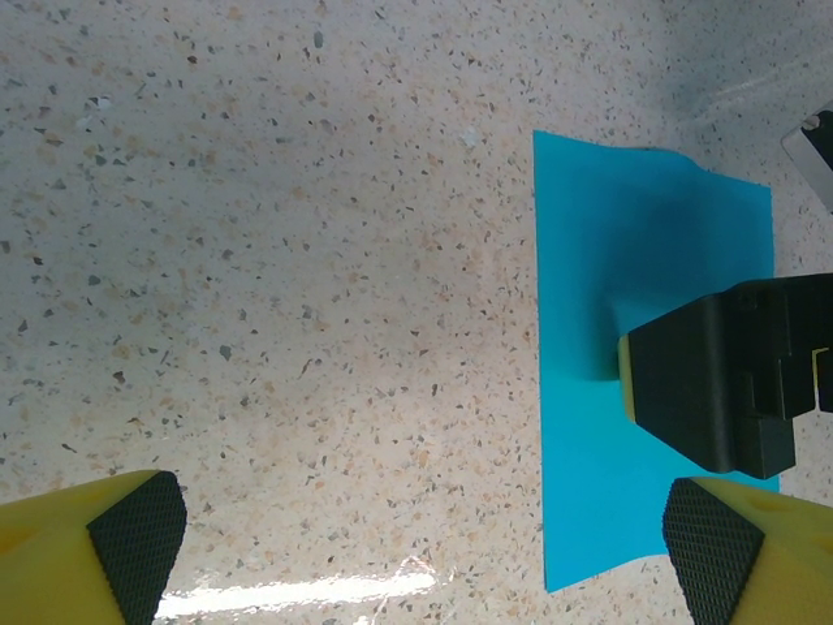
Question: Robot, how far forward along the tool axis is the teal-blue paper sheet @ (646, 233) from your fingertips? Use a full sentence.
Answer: Projected onto the approach axis, the distance from the fingertips to the teal-blue paper sheet @ (646, 233) comes to 168 millimeters.

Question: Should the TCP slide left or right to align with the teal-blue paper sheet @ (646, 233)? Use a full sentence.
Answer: Measured against the claw, the teal-blue paper sheet @ (646, 233) lies right.

